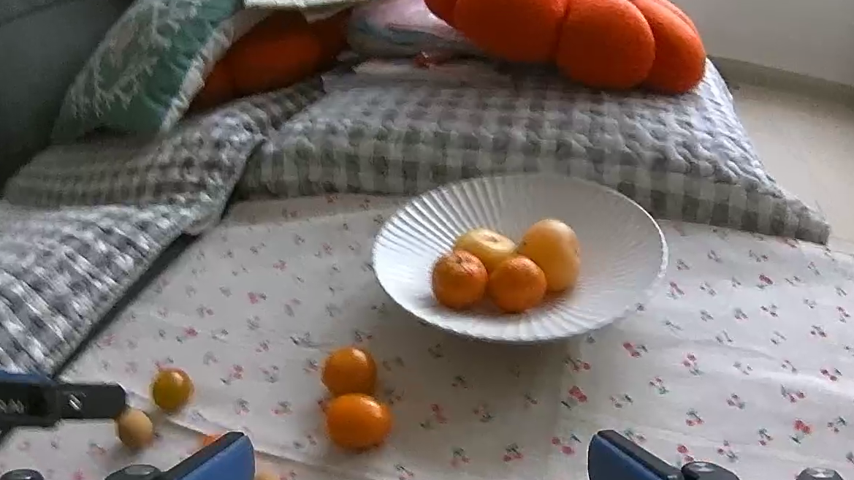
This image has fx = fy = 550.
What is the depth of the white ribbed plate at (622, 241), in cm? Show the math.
True size ≈ 20.8 cm
Edge pixels: (373, 258), (666, 258)
Apparent size = 666 - 373 = 293 px
Depth = focal length · true size / apparent size = 550 · 20.8 / 293 = 39.0 cm
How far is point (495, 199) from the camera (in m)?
0.458
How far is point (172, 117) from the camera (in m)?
0.593
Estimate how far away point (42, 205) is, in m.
0.664
